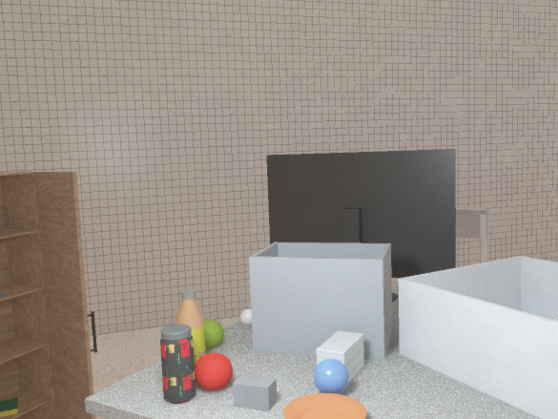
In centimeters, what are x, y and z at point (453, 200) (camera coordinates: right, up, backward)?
(47.1, 2.3, -147.6)

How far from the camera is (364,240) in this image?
161.8cm

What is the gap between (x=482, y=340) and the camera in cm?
100.4

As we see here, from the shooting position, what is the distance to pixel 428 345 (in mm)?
1131

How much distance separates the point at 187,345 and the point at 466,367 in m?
0.530

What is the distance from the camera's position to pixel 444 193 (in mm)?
1486

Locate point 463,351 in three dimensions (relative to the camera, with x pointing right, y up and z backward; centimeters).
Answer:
(35.3, -27.2, -104.8)

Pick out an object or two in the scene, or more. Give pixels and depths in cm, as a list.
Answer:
- block (343, 350): 105.5 cm
- plate (324, 413): 94.6 cm
- ball (331, 376): 99.5 cm

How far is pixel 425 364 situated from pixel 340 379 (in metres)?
0.245

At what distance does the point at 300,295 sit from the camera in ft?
4.003

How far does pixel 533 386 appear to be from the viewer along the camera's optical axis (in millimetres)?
915

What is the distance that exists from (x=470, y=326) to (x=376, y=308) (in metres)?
0.212

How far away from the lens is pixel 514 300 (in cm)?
137.4

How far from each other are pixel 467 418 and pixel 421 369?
209 millimetres

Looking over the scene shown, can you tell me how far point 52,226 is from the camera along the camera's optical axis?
79.19 inches
